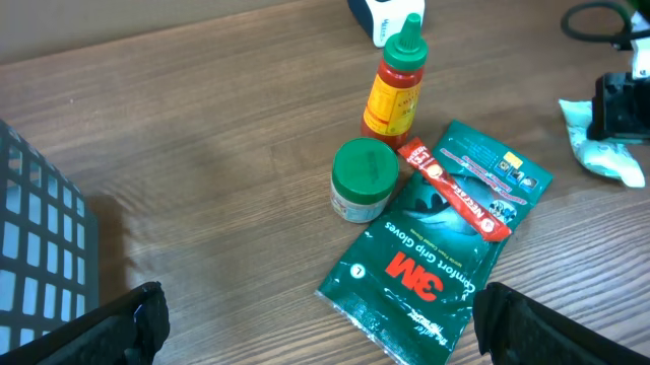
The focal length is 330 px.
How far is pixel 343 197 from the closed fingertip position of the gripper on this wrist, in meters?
0.239

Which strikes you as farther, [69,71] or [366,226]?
[69,71]

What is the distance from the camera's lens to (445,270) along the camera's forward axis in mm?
348

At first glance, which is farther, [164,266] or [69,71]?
[69,71]

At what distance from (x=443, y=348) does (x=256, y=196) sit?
26.0 cm

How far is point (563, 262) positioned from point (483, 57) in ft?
1.055

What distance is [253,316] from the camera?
0.341 m

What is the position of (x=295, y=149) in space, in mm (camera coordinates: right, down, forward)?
(-41, -44, 434)

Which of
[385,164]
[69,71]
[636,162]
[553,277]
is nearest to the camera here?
[385,164]

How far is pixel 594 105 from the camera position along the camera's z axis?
1.133ft

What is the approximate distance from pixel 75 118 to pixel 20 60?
0.547 feet

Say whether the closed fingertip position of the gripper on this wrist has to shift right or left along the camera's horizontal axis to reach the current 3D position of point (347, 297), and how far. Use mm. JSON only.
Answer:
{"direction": "right", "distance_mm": 23}

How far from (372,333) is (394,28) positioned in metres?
0.423

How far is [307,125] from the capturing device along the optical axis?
45.2cm

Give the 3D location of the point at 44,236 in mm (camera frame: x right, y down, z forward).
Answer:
(-233, 44, 270)

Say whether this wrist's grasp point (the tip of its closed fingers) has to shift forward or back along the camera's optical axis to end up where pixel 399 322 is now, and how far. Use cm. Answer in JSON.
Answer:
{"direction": "forward", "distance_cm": 23.1}

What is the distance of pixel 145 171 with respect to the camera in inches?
16.48

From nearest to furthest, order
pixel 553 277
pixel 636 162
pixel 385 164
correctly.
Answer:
pixel 385 164 < pixel 553 277 < pixel 636 162

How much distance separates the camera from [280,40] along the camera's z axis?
0.528 m

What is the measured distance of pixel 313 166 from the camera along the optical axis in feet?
1.386

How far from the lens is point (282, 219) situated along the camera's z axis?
39.0 cm

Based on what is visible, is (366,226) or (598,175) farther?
(598,175)

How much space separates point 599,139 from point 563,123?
121 millimetres

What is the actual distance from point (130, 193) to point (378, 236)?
0.306 meters

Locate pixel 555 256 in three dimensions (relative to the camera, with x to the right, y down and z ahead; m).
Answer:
(0.260, 0.083, 0.370)

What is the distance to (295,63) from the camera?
50.5 centimetres

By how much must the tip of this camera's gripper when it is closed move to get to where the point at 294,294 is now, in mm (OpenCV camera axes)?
(-33, 85, 256)
